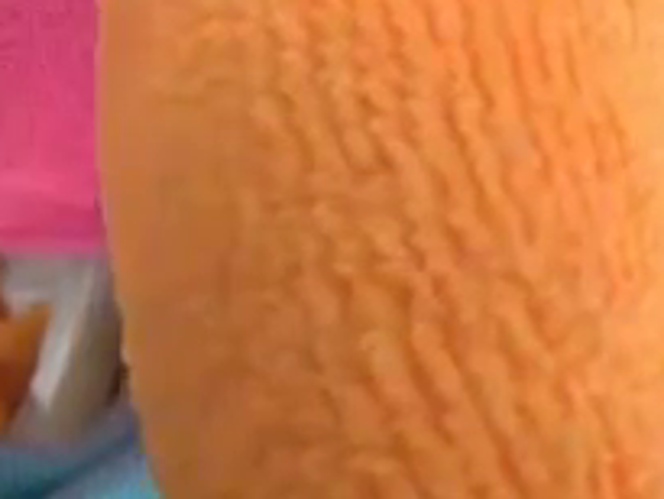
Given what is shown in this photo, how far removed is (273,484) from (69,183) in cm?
11.5

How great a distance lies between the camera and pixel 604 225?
0.068 meters

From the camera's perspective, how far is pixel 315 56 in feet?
0.220

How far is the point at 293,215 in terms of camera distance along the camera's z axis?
0.215 ft

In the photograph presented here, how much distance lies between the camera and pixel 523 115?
0.222ft

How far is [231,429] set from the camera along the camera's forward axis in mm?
65

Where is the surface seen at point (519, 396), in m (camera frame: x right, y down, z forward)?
(0.011, 0.009, 0.063)

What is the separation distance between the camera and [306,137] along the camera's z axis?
6.6 cm

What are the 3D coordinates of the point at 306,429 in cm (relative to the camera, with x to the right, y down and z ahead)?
(-0.2, 1.1, 6.3)

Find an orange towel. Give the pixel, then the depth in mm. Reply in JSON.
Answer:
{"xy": [435, 257], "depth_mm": 64}

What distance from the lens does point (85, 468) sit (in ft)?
0.570

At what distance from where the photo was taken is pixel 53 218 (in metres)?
0.171

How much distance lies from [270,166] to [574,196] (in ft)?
0.063

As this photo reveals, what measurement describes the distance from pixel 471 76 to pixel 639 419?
2.4 cm
